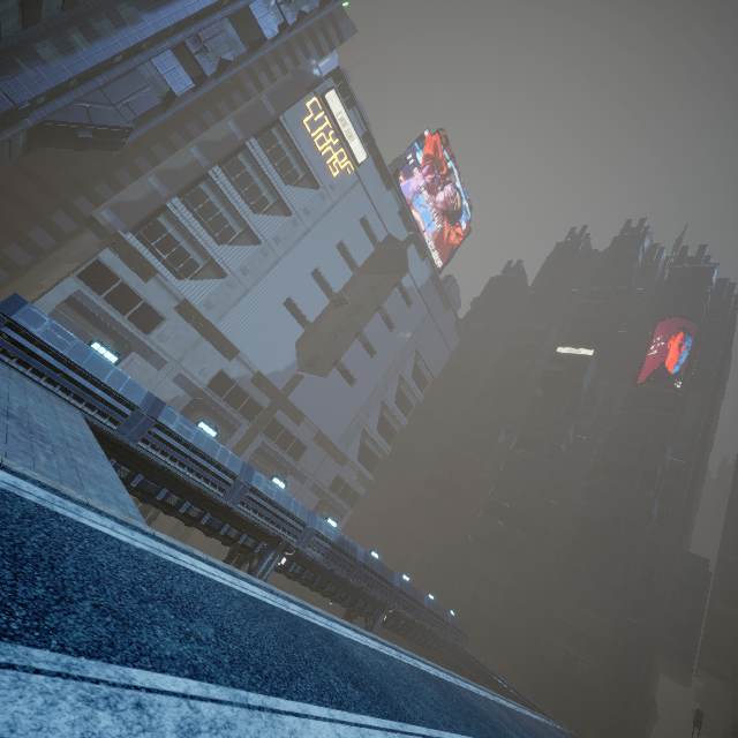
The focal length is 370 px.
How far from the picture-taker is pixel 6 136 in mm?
25328

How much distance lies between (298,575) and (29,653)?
23.7 m

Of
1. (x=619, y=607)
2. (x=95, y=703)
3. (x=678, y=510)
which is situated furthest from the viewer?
(x=678, y=510)

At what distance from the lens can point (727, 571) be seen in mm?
43688

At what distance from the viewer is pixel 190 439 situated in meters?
17.0

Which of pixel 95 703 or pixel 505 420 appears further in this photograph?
pixel 505 420

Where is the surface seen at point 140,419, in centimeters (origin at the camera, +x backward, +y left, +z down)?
(-1533, 951, 208)

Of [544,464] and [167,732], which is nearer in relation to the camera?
[167,732]

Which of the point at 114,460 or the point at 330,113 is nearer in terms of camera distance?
the point at 114,460

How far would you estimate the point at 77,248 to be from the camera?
211ft

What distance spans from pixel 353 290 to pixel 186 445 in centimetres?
5578

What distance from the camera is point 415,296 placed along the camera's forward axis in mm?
65688

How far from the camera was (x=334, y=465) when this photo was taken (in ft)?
190

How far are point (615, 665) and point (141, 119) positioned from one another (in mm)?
72349

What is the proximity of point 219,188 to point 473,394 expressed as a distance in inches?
2280

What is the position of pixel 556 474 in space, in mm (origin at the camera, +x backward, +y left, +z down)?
(-54969, -27914, 15718)

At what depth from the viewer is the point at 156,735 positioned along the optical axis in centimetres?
264

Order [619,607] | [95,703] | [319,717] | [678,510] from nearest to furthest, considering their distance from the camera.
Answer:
1. [95,703]
2. [319,717]
3. [619,607]
4. [678,510]

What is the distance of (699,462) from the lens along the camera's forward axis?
169 feet

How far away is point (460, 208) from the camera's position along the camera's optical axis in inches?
2803

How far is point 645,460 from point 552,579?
20346mm

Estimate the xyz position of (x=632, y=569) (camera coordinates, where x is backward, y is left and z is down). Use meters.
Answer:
(-42.97, -30.68, 23.30)

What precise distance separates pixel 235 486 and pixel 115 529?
1391 centimetres
